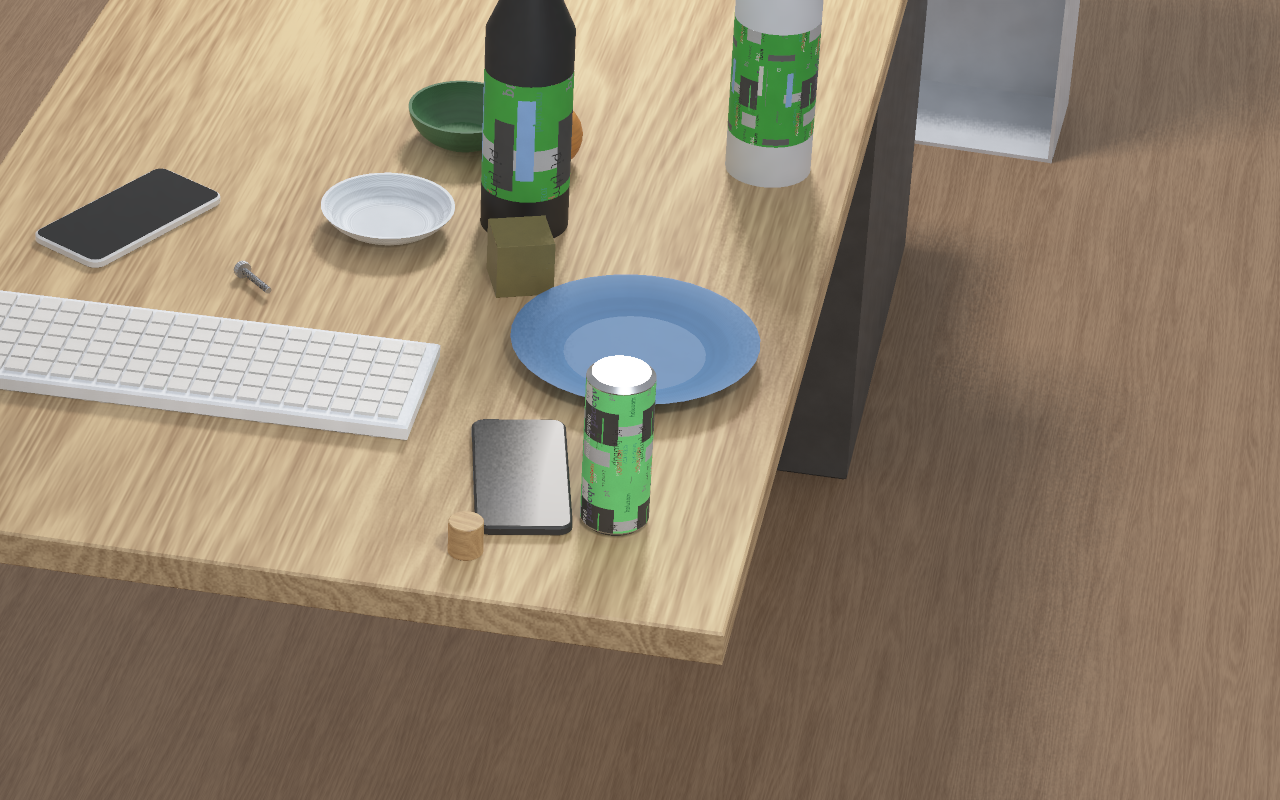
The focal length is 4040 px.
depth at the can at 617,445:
10 feet.
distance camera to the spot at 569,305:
11 feet.
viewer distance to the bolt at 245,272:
11 feet.
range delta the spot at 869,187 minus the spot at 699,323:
3 feet.
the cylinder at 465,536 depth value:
10 feet.
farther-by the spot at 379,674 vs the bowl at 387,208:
2 feet.
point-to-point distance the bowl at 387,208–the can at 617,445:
2 feet.
